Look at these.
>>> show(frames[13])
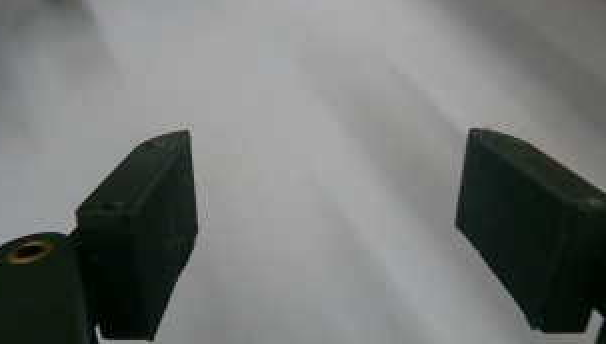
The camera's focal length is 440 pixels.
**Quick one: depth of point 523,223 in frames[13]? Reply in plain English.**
Somewhere near 3.3 inches.

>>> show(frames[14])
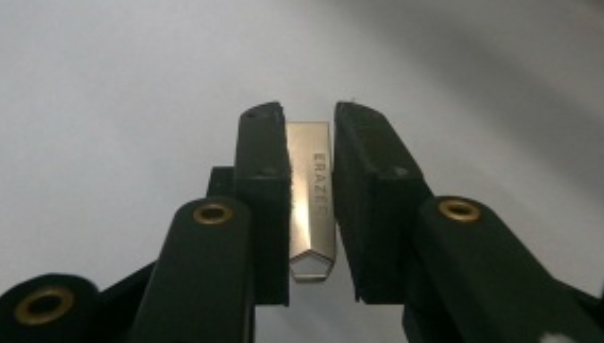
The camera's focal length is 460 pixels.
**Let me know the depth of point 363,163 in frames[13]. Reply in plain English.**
It's about 8.3 inches away.

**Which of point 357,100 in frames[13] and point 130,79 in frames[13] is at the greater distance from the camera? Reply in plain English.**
Point 130,79 in frames[13].

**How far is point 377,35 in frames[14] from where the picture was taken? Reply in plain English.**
6.2 inches, roughly.

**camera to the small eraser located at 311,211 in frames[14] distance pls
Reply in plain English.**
I'd say 3.7 inches.

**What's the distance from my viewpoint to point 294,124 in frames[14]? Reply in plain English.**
4.3 inches, roughly.

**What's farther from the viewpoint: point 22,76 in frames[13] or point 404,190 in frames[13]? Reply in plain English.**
Point 22,76 in frames[13], it's more distant.

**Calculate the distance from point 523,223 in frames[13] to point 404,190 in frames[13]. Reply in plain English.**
About 4.6 inches.

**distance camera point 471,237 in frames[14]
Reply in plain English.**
I'd say 2.8 inches.

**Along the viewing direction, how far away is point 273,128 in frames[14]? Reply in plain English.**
That's 3.9 inches.

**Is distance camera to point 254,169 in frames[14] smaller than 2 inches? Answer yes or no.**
No

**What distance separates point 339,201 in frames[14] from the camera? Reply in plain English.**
Around 3.9 inches.

